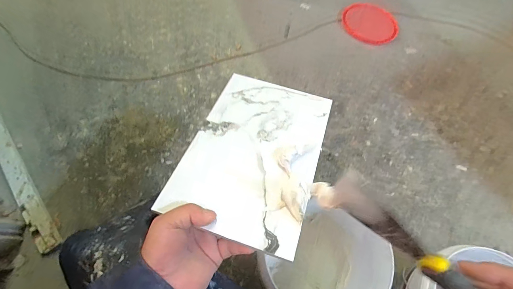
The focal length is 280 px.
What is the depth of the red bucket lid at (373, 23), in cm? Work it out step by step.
Opposite edges: (341, 13), (398, 34)
Actual span ≈ 28.2 cm
Span in pixels = √((398 − 341)² + (34 − 13)²) = 61 px
Depth = focal length × actual span / span in pixels = 280 × 28.2 / 61 = 129.4 cm
